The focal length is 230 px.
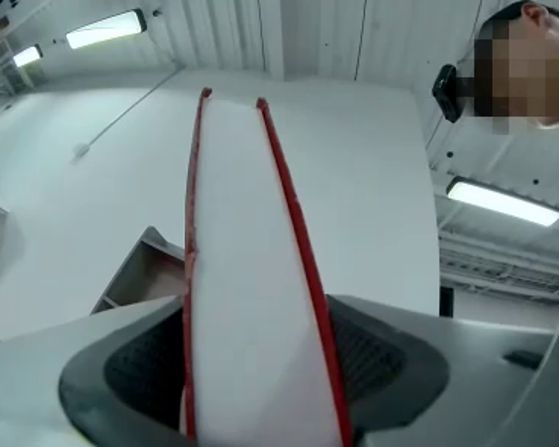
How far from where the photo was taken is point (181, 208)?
938mm

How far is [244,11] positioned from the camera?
48.95 inches

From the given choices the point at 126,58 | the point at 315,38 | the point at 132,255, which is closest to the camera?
the point at 132,255

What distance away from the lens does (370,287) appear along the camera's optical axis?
2.445ft

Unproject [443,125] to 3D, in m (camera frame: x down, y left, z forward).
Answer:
(-0.726, -1.328, 1.521)

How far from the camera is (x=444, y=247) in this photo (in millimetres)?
2555

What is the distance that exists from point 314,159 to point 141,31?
1727mm

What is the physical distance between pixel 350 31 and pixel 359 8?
6.54 inches

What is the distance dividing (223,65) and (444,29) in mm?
1764

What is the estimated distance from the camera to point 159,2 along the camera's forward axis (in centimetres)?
124.3

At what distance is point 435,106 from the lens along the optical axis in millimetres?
1429

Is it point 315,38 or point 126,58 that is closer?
point 315,38

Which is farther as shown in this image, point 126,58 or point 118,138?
point 126,58

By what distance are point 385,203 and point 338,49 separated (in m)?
1.21

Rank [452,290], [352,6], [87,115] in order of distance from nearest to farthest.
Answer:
[352,6] → [87,115] → [452,290]

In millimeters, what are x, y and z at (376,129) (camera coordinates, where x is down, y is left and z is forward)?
(-503, -549, 1155)

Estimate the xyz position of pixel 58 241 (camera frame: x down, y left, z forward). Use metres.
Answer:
(0.140, 1.077, 0.847)

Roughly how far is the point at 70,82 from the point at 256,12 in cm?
306.6

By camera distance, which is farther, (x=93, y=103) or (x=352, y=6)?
(x=93, y=103)

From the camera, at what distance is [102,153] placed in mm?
1172

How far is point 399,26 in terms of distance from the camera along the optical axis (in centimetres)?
106.1

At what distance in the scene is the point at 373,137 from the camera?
3.678ft

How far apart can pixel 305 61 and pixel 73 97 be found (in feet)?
8.59
